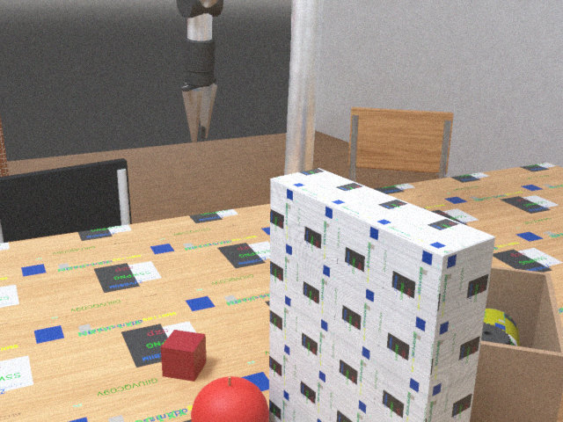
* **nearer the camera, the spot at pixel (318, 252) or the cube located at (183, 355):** The spot at pixel (318, 252)
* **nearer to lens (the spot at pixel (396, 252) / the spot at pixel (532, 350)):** The spot at pixel (396, 252)
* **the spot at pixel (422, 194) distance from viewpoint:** 148.5 centimeters
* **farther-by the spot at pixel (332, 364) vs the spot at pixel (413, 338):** 9.6 centimeters
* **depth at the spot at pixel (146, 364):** 85.5 centimeters
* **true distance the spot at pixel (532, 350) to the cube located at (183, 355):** 40.4 centimeters
